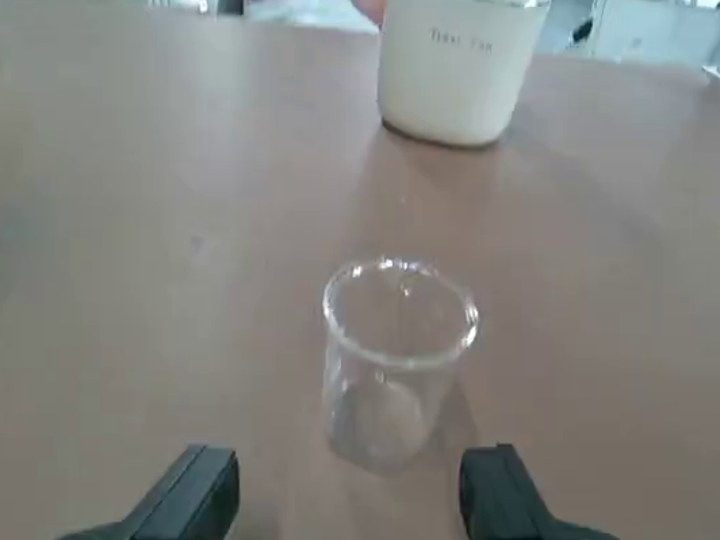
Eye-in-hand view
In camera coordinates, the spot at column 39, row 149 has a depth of 38.7 centimetres.
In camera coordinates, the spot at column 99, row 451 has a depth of 21.4 centimetres.
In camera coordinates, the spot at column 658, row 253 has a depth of 37.4 centimetres.
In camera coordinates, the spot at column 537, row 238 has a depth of 37.0 centimetres.
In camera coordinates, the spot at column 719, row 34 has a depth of 231.1 centimetres.
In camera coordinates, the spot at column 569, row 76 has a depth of 67.1 centimetres.
